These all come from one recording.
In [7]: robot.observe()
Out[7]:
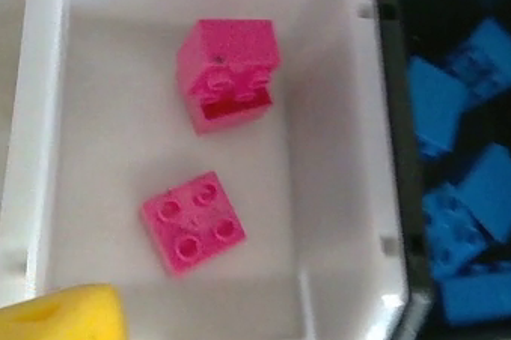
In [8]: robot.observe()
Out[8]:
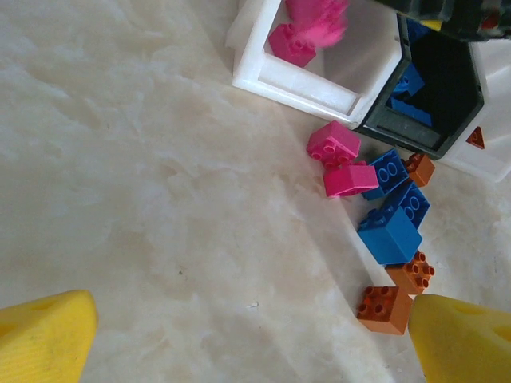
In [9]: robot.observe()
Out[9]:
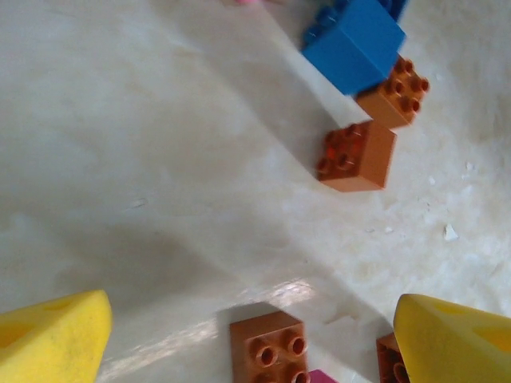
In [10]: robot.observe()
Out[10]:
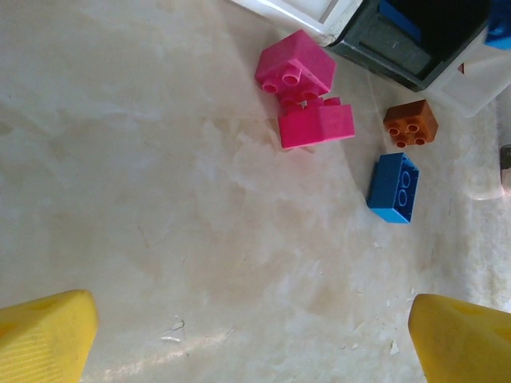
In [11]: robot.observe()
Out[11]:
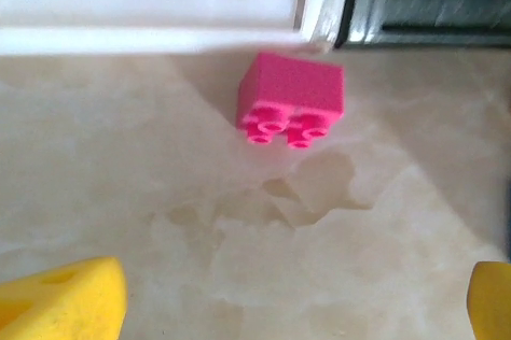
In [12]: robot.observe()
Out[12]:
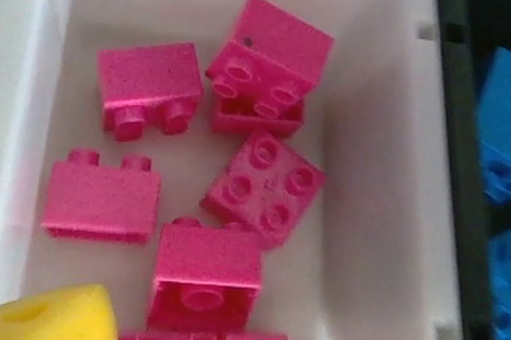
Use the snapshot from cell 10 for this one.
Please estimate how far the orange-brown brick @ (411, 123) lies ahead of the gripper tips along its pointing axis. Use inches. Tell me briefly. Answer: Close to 7 inches.
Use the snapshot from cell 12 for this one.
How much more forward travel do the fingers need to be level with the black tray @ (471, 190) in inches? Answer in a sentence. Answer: The black tray @ (471, 190) is 3 inches ahead.
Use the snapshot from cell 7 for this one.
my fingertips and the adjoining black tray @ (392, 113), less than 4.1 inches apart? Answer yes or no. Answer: No.
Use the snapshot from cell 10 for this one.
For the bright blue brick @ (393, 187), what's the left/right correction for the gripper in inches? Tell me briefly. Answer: 4 inches to the right or so.
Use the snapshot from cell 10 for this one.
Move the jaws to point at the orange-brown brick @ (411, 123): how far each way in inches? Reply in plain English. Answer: 5 inches to the right and 0 inches up in the gripper's own frame.
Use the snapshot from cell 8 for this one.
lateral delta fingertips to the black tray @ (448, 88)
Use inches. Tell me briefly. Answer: Looks like 8 inches to the right.
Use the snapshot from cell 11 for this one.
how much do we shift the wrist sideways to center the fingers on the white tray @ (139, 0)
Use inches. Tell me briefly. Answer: Probably 2 inches to the left.
